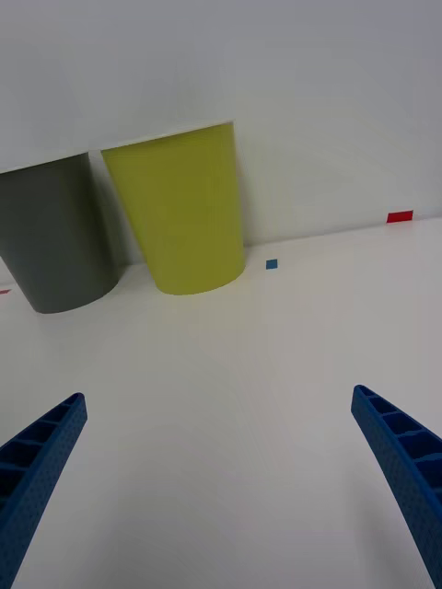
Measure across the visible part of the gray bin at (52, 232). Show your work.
Physical size ≈ 22.4 cm
Edge pixels: (34, 166), (69, 308)
Size in pixels = √((69 - 34)² + (308 - 166)²) = 146 px
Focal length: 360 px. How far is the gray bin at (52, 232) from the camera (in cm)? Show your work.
Distance = focal length × physical size / size in pixels = 360 × 22.4 / 146 = 55.2 cm
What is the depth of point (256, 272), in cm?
58.5
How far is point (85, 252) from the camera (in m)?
0.575
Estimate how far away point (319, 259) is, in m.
0.585
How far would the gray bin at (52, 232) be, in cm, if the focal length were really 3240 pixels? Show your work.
Distance = focal length × physical size / size in pixels = 3240 × 22.4 / 146 = 497.1 cm
